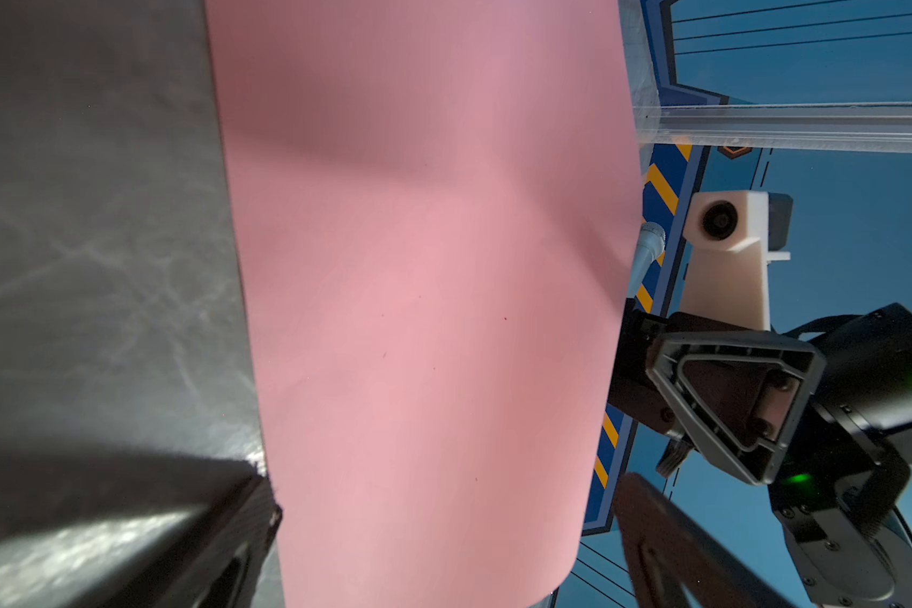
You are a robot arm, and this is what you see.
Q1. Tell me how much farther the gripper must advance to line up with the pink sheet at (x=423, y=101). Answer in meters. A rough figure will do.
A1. 0.06m or so.

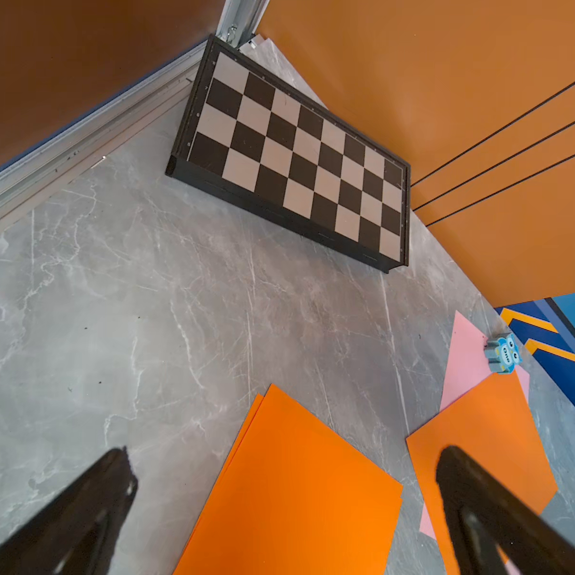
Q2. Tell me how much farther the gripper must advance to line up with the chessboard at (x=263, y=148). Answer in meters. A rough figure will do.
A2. 0.32m or so.

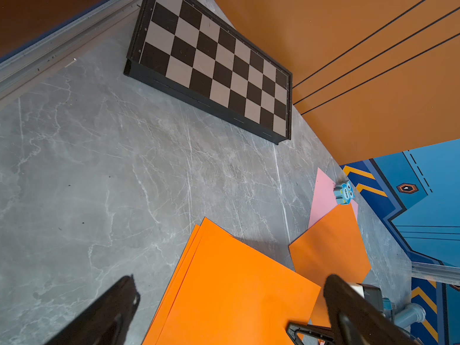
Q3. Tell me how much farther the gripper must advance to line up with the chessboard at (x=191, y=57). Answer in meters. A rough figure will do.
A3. 0.29m or so.

